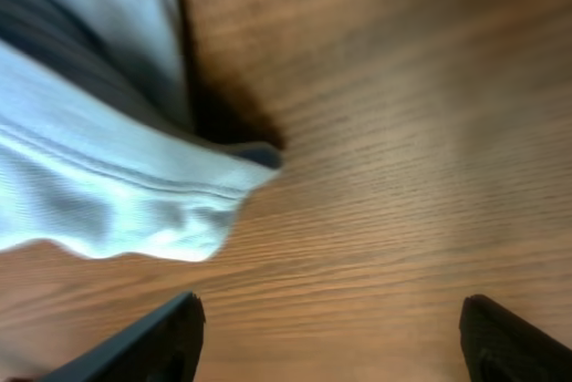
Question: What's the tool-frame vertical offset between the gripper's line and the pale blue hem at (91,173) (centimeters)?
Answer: up: 3.5

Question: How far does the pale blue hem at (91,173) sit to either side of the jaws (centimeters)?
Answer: left: 6.1

